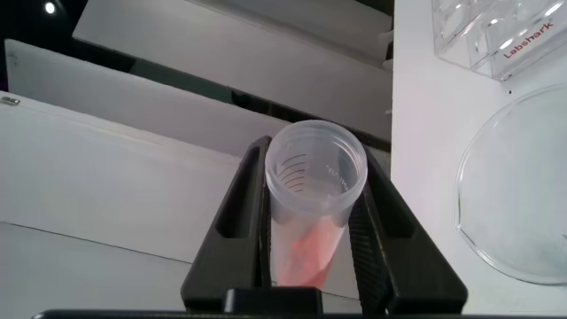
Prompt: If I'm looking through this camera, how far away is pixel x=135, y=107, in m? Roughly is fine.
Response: 1.08 m.

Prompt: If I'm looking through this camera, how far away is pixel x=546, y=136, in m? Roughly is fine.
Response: 0.12 m.

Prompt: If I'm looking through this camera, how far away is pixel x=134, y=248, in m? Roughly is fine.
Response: 0.98 m.

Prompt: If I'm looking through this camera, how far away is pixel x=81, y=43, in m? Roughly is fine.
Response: 1.45 m.

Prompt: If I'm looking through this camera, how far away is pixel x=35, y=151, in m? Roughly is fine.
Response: 0.85 m.

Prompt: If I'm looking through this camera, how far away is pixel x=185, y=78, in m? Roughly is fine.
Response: 1.51 m.

